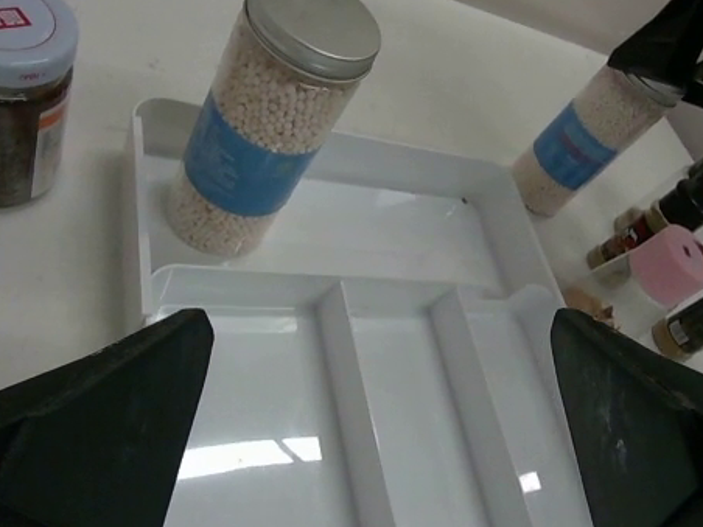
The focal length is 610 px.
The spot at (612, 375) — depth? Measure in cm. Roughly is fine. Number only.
10
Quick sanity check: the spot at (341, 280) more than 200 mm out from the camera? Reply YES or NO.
YES
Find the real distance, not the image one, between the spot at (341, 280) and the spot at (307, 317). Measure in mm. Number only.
32
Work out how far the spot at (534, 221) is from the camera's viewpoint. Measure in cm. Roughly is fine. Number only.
51
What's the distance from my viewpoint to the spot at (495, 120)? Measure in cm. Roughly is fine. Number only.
57
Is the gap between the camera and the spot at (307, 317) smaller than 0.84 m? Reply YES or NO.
YES
